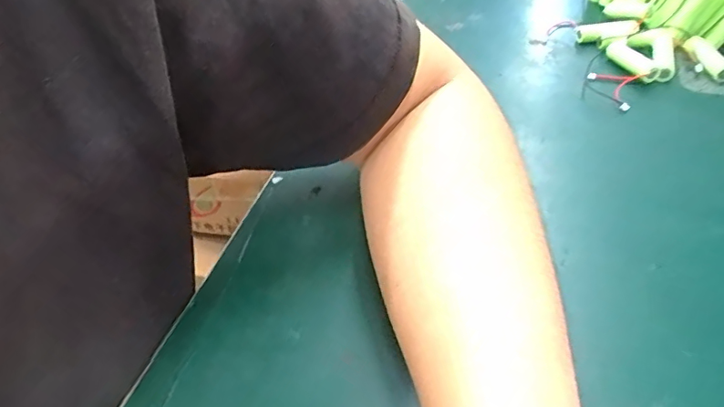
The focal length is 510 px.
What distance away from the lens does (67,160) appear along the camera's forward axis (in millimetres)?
183

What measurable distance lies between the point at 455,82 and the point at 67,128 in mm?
183

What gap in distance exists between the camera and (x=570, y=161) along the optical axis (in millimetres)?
342

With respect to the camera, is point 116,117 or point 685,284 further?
point 685,284

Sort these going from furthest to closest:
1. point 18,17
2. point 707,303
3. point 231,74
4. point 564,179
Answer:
point 564,179 → point 707,303 → point 231,74 → point 18,17

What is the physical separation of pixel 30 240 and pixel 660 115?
39.4cm

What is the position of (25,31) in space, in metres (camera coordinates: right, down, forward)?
(-0.104, -0.053, 0.158)

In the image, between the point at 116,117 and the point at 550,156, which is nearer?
the point at 116,117

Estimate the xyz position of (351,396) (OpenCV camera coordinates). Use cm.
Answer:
(-0.5, 8.9, 23.4)

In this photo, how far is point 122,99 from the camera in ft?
0.598

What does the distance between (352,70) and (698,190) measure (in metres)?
0.233

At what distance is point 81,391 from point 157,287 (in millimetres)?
59

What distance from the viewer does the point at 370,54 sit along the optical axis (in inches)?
9.31

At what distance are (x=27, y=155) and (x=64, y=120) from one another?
1.7 cm

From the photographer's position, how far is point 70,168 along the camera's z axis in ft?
0.607

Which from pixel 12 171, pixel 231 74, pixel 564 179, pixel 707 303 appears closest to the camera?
pixel 12 171

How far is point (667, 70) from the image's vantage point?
0.395 m

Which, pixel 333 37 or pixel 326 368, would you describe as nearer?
pixel 333 37

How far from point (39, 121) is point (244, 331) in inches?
5.52

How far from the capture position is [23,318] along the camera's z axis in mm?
201

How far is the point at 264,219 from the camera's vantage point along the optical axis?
12.57 inches

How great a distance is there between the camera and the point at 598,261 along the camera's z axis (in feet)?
0.936

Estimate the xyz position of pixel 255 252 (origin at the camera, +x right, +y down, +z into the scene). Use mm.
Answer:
(-62, 29, 298)
